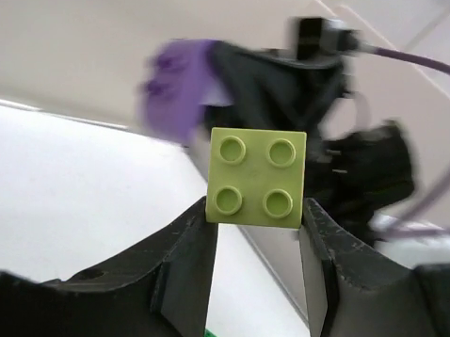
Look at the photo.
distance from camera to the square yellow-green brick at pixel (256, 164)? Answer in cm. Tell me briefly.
Along the camera's viewing axis, the square yellow-green brick at pixel (256, 164) is 12.6cm out.
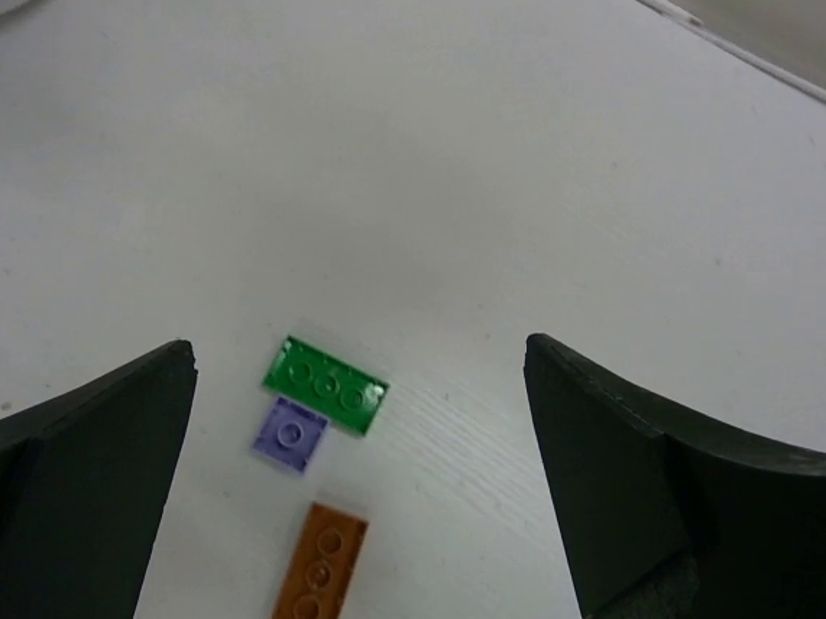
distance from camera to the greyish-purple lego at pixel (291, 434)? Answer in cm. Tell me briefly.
Along the camera's viewing axis, the greyish-purple lego at pixel (291, 434) is 30.2cm out.
